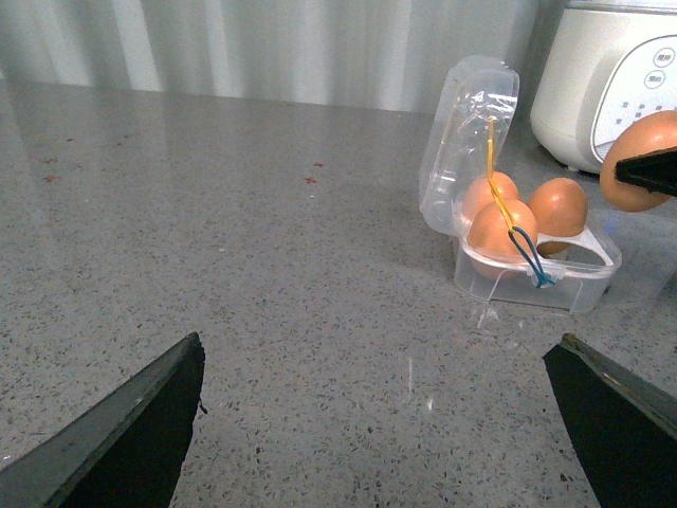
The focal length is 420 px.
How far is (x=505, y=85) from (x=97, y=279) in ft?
0.921

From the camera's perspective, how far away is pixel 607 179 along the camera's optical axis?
0.255 metres

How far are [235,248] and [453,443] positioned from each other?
20.7 cm

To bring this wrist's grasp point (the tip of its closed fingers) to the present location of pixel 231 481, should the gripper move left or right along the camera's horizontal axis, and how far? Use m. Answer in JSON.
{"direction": "left", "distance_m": 0.052}

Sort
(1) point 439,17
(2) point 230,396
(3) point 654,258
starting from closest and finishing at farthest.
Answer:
(2) point 230,396
(3) point 654,258
(1) point 439,17

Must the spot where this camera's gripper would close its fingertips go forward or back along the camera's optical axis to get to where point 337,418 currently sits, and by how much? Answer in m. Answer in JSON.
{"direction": "forward", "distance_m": 0.097}

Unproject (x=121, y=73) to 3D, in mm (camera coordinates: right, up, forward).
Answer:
(-389, 336, 752)

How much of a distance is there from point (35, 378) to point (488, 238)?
265 millimetres

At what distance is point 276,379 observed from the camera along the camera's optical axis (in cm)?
21.6

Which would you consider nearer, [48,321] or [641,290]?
[48,321]

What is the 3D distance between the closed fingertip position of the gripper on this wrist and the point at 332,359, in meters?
0.133

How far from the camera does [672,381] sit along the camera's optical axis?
23.1 cm

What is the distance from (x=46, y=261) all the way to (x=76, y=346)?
0.100m

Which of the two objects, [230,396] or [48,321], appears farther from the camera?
[48,321]

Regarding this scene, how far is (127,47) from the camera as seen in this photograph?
72.7cm

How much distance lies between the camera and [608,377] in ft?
0.268

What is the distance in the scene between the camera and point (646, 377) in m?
0.232

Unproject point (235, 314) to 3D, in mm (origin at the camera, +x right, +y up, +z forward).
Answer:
(-62, -33, 257)

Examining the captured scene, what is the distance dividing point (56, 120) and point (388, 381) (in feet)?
2.014

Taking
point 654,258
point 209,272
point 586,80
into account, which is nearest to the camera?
point 209,272

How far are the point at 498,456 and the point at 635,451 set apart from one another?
12.4cm

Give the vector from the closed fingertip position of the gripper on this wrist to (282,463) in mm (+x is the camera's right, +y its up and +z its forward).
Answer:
(-32, -65, 77)

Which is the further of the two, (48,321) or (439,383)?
(48,321)

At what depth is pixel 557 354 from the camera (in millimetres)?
98

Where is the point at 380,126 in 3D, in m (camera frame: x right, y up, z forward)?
(0.065, 0.205, 0.645)

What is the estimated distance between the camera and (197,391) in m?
0.096

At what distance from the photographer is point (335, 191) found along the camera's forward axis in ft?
1.382
